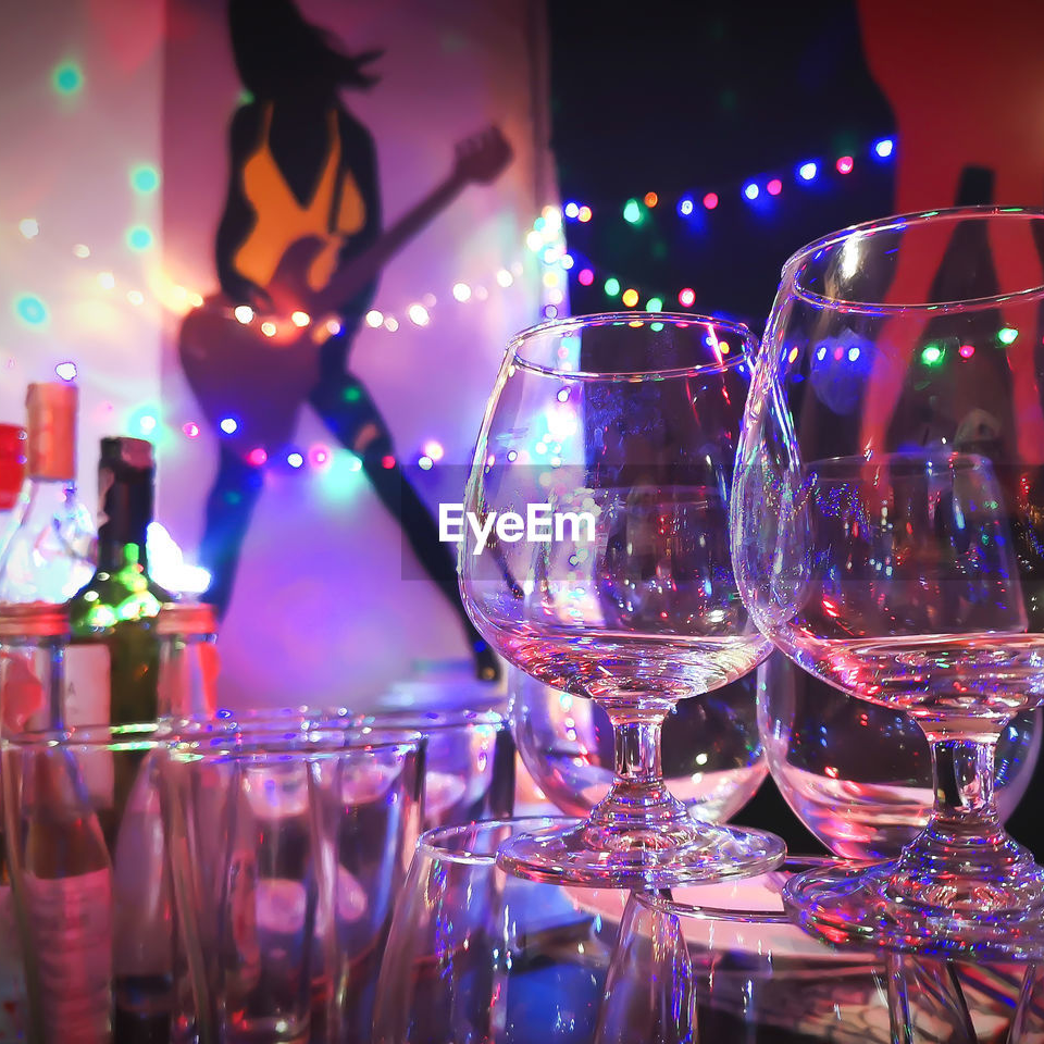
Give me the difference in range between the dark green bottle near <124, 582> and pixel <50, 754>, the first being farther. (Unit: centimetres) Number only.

21.1

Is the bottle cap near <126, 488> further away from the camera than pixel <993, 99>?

Nope

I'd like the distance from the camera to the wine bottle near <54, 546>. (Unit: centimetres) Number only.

76.6

